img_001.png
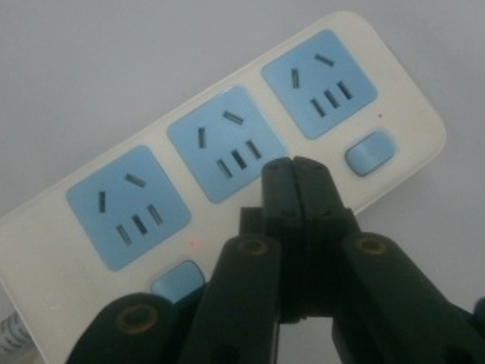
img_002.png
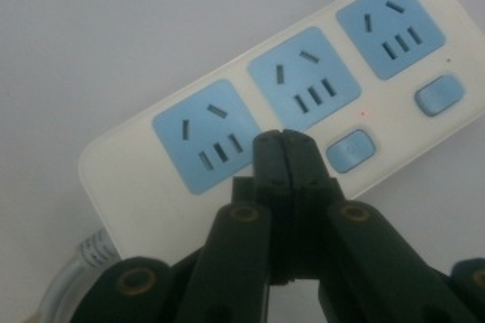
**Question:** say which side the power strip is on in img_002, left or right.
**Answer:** Right

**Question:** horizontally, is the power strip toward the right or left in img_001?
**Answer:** Left

